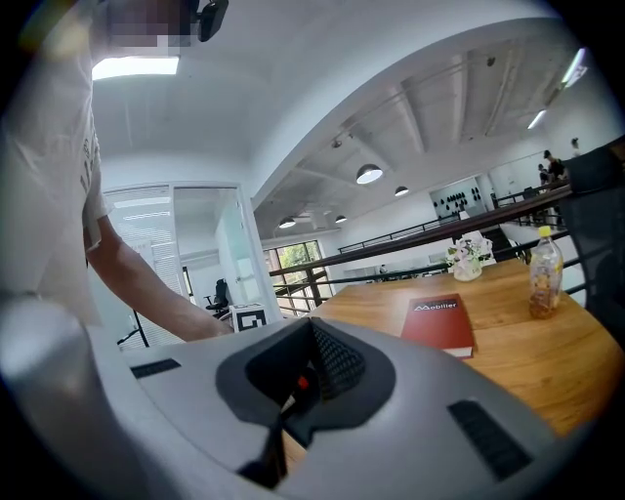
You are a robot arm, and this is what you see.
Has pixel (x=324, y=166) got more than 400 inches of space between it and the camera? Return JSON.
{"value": false}
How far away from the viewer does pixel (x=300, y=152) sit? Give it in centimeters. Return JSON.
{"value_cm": 145.2}
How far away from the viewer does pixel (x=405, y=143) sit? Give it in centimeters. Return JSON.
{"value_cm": 377.9}
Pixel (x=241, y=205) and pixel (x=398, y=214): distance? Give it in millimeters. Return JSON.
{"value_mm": 6619}
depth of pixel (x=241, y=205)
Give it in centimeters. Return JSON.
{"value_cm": 201.5}
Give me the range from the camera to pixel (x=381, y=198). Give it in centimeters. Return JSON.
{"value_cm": 626.9}
